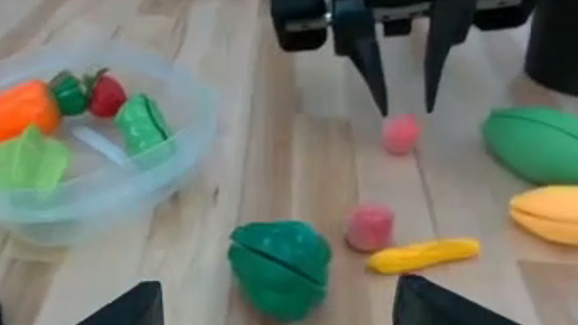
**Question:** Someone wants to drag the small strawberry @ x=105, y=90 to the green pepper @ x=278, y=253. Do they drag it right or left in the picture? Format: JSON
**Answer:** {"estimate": "right"}

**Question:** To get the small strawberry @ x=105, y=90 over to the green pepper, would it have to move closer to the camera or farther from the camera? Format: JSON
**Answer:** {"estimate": "closer"}

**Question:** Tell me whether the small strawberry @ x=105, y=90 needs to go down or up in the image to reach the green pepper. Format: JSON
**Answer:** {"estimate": "down"}

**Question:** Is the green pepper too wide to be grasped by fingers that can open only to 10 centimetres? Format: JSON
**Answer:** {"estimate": false}

